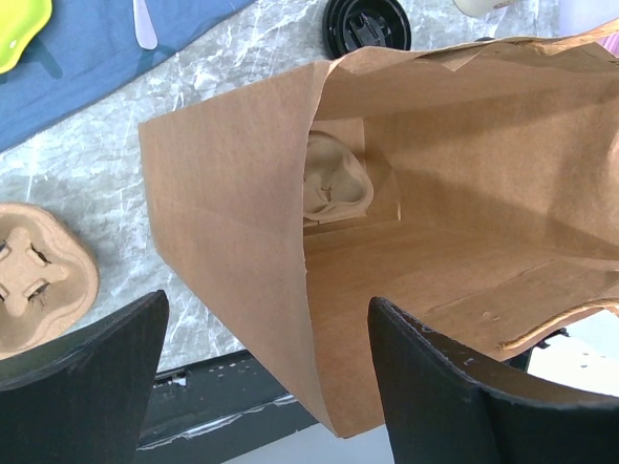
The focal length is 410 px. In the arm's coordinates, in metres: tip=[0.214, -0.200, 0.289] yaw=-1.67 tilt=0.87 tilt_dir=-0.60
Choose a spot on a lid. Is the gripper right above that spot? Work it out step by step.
Lid: at (355, 23)
Where the gripper would land: (266, 303)
Offset right in the image ≈ 0.226 m
Offset up in the image ≈ 0.220 m
Image right, in the arm's axes = (cos(yaw), sin(yaw)) = (cos(-1.67), sin(-1.67)) = (-0.099, -0.995)
Image up, in the arm's axes = (-sin(yaw), cos(yaw)) = (0.995, -0.099)
Move = offset right * image right + offset up * image up = 0.226 * (-0.099, -0.995) + 0.220 * (0.995, -0.099) = (0.197, -0.247) m
Goal = tip + move = (0.214, -0.200) + (0.197, -0.247) = (0.411, -0.447) m
Length of the move = sqrt(0.197^2 + (-0.247)^2) = 0.316 m
Lined up (within 0.02 m)? 0.316 >= 0.02, so no
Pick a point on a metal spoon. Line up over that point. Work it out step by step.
Metal spoon: at (145, 34)
Where the gripper would land: (266, 303)
Offset right in the image ≈ 0.014 m (measured in the arm's xy plane; from this camera angle, the point appears left of the landing spot)
Offset up in the image ≈ 0.179 m
Image right, in the arm's axes = (cos(yaw), sin(yaw)) = (cos(-1.67), sin(-1.67)) = (-0.099, -0.995)
Image up, in the arm's axes = (-sin(yaw), cos(yaw)) = (0.995, -0.099)
Move = offset right * image right + offset up * image up = 0.014 * (-0.099, -0.995) + 0.179 * (0.995, -0.099) = (0.177, -0.032) m
Goal = tip + move = (0.214, -0.200) + (0.177, -0.032) = (0.391, -0.232) m
Length of the move = sqrt(0.177^2 + (-0.032)^2) = 0.180 m
Lined up before the move (within 0.02 m)? 0.180 >= 0.02, so no
